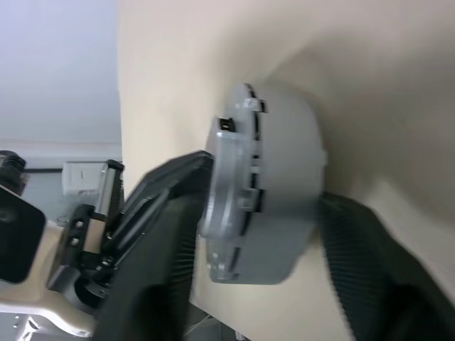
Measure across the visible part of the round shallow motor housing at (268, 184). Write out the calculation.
Real size ≈ 3.7 cm
Edge pixels: (211, 180), (322, 189)
Apparent size = √((322 − 211)² + (189 − 180)²) = 111 px
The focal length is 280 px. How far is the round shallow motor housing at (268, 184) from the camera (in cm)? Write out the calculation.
Distance from the camera = focal length × real size ÷ apparent size = 280 × 3.7 ÷ 111 = 9.3 cm
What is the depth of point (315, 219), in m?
0.093
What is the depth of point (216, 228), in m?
0.100
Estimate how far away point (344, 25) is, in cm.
11.0
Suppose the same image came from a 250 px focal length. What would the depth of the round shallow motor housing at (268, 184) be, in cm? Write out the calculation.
Distance from the camera = focal length × real size ÷ apparent size = 250 × 3.7 ÷ 111 = 8.3 cm
